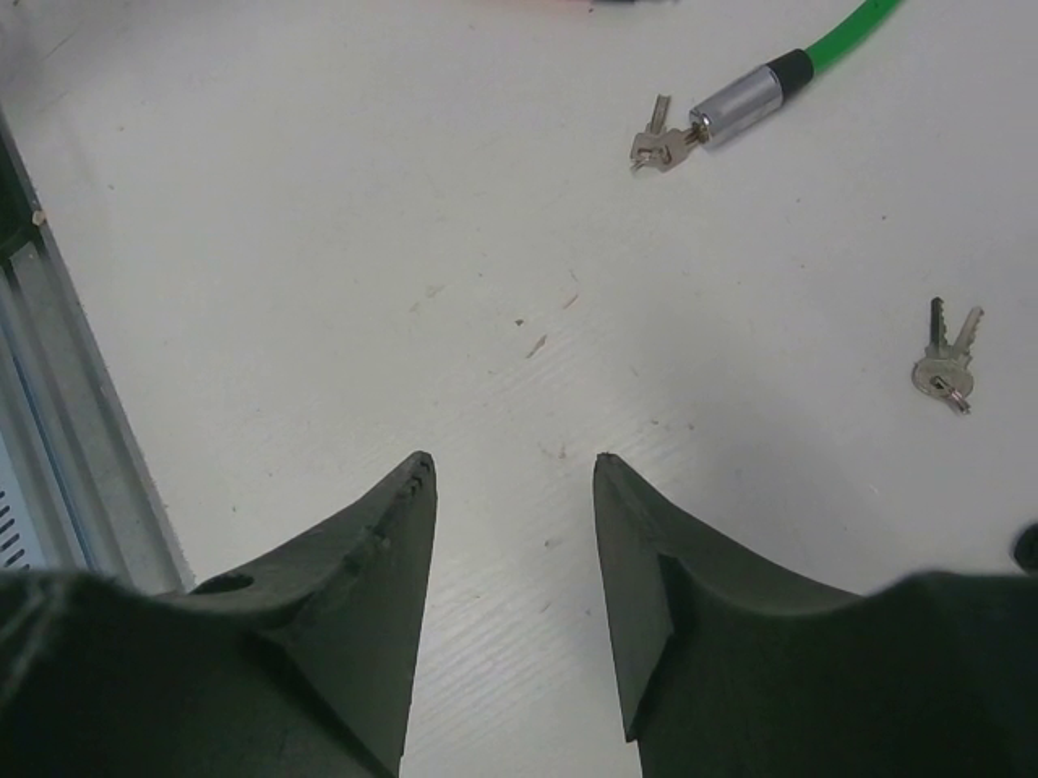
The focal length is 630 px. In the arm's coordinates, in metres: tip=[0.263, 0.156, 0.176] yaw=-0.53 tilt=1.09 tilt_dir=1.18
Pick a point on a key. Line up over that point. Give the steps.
Key: at (943, 376)
Going straight down, the gripper lands at: (603, 493)
Gap right in the image ~ 0.149 m
Gap up in the image ~ 0.048 m
Image right, in the arm's axes = (cos(yaw), sin(yaw)) = (cos(-0.53), sin(-0.53)) = (0.863, -0.506)
Image up, in the arm's axes = (-sin(yaw), cos(yaw)) = (0.506, 0.863)
Move = gap right * image right + gap up * image up = 0.149 * (0.863, -0.506) + 0.048 * (0.506, 0.863) = (0.153, -0.034) m
Goal = tip + move = (0.263, 0.156) + (0.153, -0.034) = (0.416, 0.122) m
Distance to move = sqrt(0.153**2 + (-0.034)**2) = 0.157 m
Lined up before moving (within 0.02 m)? 0.157 >= 0.02, so no
